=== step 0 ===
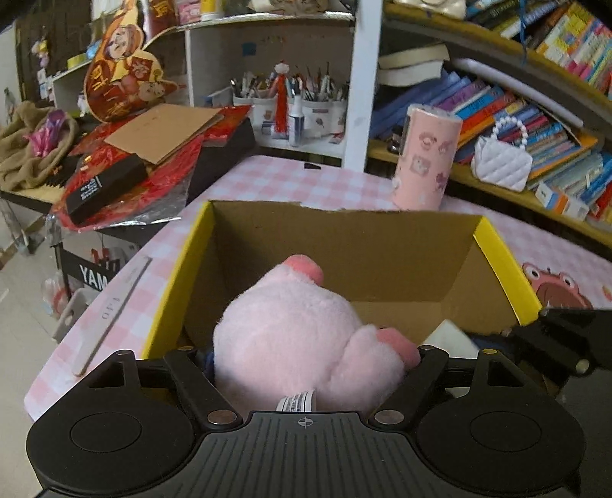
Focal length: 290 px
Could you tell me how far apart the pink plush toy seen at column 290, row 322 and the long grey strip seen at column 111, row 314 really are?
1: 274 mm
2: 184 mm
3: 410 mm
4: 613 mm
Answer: 1
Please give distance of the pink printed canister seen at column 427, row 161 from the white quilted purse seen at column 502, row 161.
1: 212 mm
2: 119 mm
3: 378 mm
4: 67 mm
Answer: 1
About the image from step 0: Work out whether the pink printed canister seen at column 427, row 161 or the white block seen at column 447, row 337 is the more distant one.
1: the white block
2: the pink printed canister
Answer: 2
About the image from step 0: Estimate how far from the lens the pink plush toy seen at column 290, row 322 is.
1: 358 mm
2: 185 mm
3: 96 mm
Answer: 3
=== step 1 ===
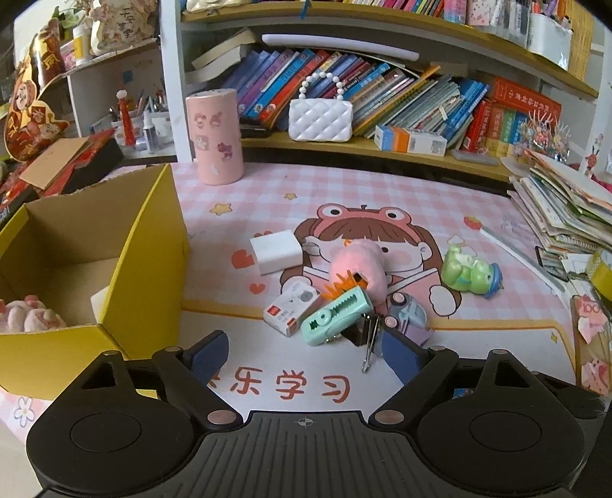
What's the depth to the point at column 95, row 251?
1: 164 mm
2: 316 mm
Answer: 2
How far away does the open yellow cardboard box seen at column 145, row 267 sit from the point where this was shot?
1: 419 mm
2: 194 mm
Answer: 2
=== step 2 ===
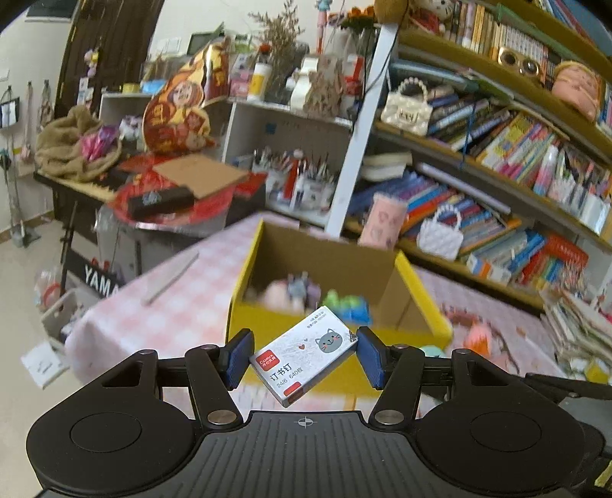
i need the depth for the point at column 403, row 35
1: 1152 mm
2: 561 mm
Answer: 2
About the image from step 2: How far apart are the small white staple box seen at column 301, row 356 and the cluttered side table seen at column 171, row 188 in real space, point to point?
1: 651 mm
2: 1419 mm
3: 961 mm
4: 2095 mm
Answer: 1
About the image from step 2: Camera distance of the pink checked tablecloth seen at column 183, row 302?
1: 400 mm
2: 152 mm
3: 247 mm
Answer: 1
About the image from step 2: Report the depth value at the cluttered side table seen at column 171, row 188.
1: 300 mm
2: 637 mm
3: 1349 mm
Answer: 2
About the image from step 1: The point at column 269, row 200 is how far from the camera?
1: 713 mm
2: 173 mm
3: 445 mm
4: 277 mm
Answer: 3
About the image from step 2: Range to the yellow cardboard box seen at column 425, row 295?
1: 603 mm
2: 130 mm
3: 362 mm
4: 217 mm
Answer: 3
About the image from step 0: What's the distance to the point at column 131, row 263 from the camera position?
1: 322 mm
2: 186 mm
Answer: 1
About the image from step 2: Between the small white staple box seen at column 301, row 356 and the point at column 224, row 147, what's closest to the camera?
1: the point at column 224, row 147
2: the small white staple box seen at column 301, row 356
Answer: 2
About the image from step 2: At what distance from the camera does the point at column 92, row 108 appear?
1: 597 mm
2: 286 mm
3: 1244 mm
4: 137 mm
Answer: 3
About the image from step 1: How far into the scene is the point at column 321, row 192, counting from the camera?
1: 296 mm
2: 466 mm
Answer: 2
